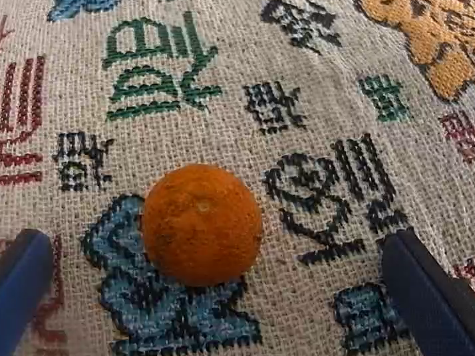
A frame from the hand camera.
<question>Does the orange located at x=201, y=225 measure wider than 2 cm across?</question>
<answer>yes</answer>
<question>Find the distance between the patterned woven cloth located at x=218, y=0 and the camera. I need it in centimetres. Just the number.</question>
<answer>18.2</answer>
